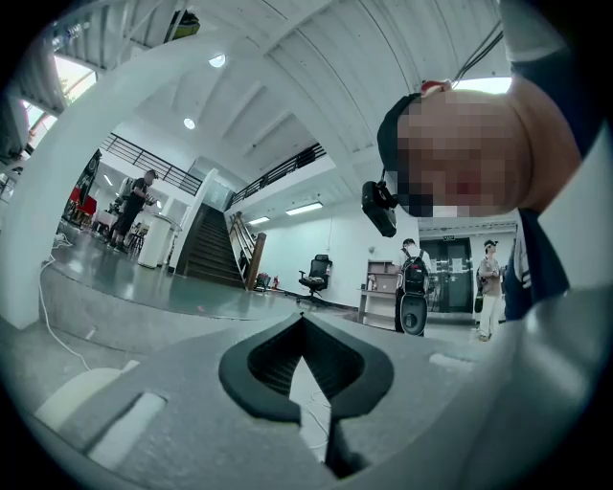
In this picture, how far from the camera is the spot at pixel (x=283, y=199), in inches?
About 153.5 in from the camera.
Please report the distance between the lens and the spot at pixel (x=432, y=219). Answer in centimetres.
That's 325.0 cm.
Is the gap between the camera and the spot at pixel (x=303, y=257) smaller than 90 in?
no
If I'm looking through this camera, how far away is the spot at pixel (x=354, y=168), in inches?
Roughly 94.7 in from the viewpoint.
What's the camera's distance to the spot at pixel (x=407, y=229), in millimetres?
The depth is 2551 mm.
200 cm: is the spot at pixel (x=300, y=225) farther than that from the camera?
yes
